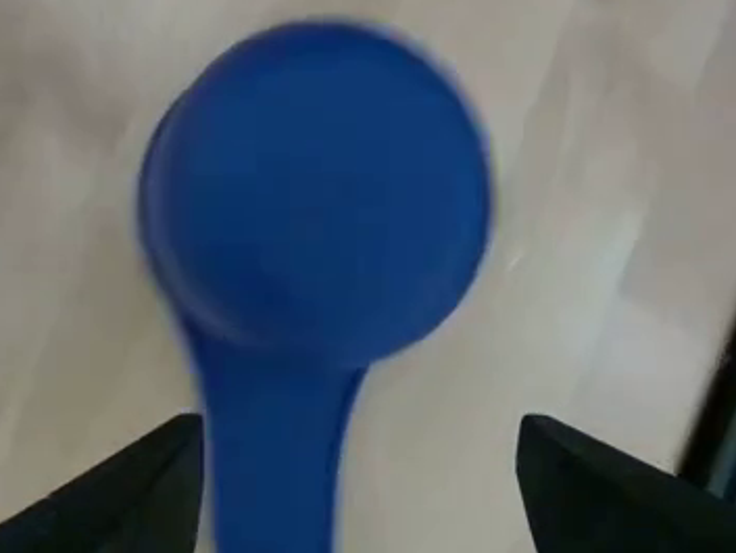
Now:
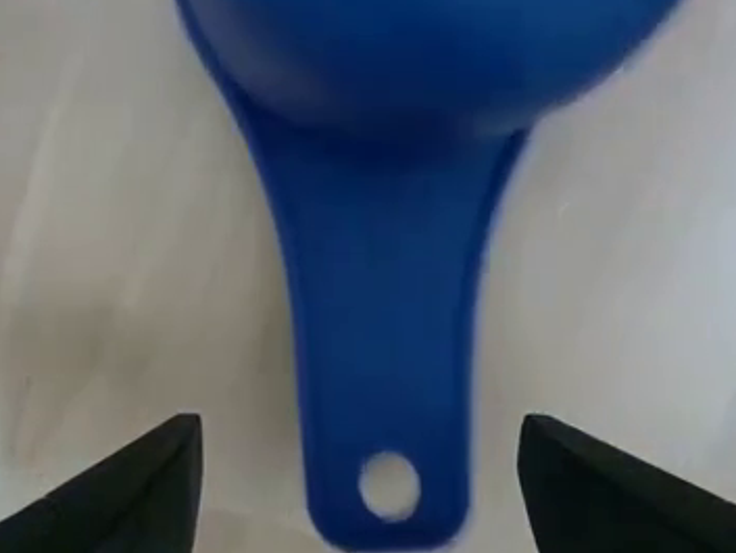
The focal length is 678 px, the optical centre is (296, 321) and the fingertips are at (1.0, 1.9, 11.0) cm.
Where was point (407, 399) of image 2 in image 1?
[290, 530]
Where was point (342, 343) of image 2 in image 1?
[244, 490]
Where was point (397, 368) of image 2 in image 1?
[280, 509]
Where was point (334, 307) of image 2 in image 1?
[240, 464]
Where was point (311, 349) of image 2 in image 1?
[223, 494]
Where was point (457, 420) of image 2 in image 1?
[325, 548]
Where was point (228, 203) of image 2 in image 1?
[169, 382]
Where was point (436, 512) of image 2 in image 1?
out of view
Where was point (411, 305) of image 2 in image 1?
[292, 464]
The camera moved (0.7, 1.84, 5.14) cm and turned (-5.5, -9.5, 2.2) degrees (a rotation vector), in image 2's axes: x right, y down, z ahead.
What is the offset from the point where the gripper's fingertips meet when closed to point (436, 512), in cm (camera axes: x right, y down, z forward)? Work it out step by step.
Match in image 1: out of view, so can't triangulate
Estimated depth: about 12.5 cm
Right of the camera = (x - centre x) * depth / focal length = (436 - 296) * 12.5 / 678 = 2.6 cm
Down from the camera = (y - centre y) * depth / focal length = (512 - 321) * 12.5 / 678 = 3.5 cm
From the fingertips = (right, down, depth) - fingertips = (2.6, 3.5, 12.5) - (1.0, 1.9, 11.0) = (1.6, 1.6, 1.5) cm
Would closing now pinch that exact spot? no
